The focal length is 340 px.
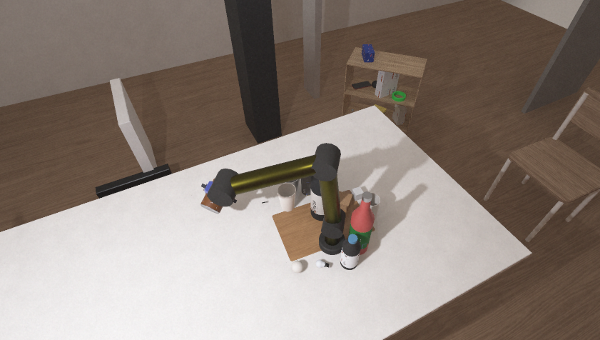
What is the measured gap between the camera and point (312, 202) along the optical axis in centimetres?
129.2

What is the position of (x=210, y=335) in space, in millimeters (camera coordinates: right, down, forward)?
(-281, 517, 1069)

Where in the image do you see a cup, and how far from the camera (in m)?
(287, 191), 1.375 m

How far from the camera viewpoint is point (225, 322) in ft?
3.589

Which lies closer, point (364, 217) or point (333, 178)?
point (333, 178)

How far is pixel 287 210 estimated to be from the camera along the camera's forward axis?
137.4 cm

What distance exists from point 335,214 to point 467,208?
625 millimetres

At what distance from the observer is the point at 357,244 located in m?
1.120

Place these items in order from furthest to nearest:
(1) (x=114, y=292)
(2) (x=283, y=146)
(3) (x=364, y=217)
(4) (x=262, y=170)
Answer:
(2) (x=283, y=146) > (1) (x=114, y=292) > (3) (x=364, y=217) > (4) (x=262, y=170)

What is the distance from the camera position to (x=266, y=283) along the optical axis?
1180 millimetres

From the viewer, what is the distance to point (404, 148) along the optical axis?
161.7 cm

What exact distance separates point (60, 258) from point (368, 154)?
51.59 inches

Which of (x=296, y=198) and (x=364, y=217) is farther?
(x=296, y=198)

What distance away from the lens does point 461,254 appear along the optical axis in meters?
1.237

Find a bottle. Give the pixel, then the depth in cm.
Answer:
[362,221], 110.1 cm

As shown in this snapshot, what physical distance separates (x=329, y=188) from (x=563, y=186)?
5.864 feet

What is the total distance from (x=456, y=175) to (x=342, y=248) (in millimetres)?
1922

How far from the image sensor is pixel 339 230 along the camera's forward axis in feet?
3.707

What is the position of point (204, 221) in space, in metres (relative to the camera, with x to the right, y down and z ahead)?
(-0.380, 0.206, 1.358)
